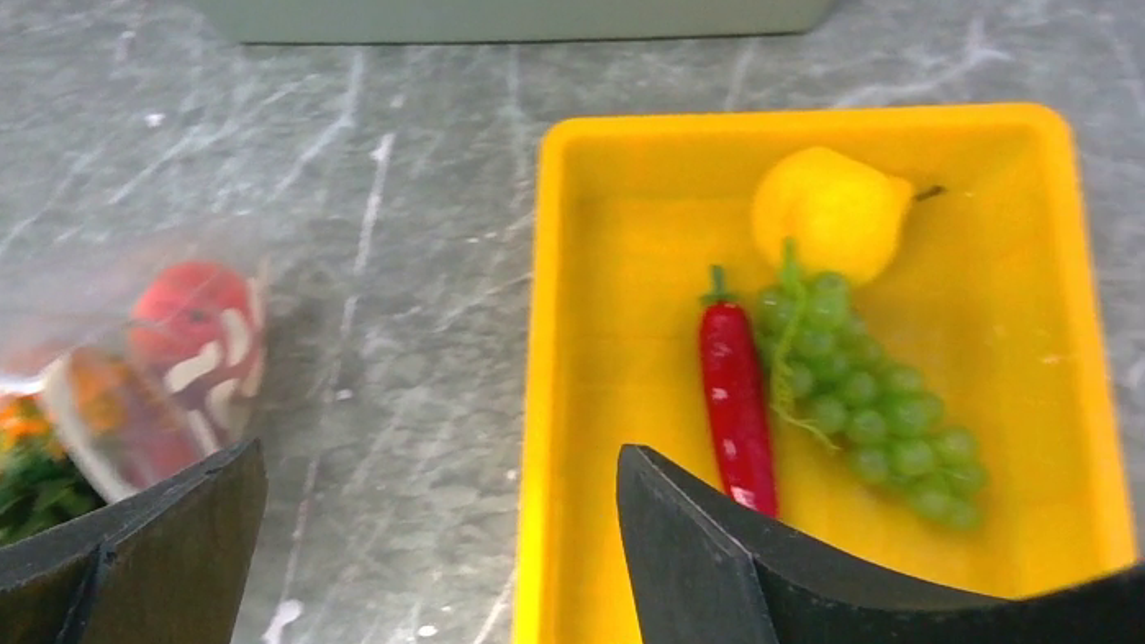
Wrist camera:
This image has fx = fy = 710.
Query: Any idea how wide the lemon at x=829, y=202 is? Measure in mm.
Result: The real-world width of the lemon at x=829, y=202 is close to 68 millimeters.
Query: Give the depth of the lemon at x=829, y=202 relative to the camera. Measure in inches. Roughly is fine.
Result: The lemon at x=829, y=202 lies at roughly 13 inches from the camera.
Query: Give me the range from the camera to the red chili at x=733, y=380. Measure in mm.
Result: The estimated depth of the red chili at x=733, y=380 from the camera is 356 millimeters.
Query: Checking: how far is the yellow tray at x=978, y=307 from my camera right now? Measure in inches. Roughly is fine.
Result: The distance from the camera to the yellow tray at x=978, y=307 is 15 inches.
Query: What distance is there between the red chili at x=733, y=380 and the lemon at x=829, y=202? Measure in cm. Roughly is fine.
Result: The Euclidean distance from the red chili at x=733, y=380 to the lemon at x=829, y=202 measures 10 centimeters.
